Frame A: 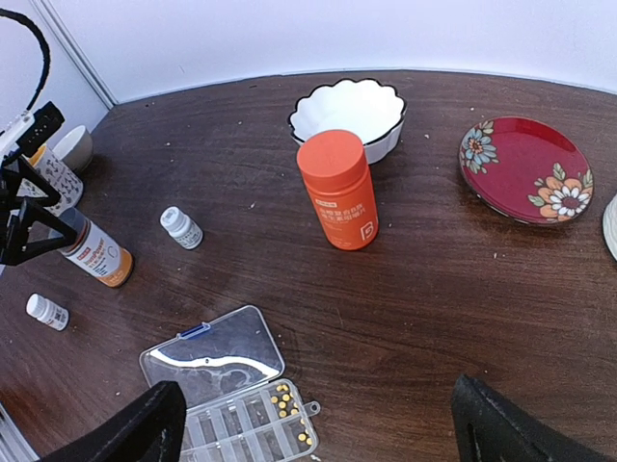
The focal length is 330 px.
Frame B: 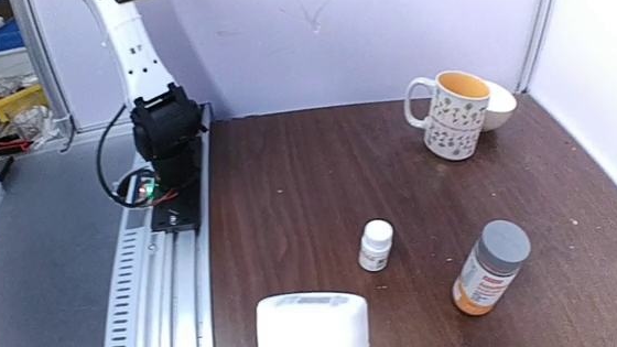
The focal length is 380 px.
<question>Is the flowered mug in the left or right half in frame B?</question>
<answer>right</answer>
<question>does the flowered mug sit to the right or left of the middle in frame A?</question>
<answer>left</answer>
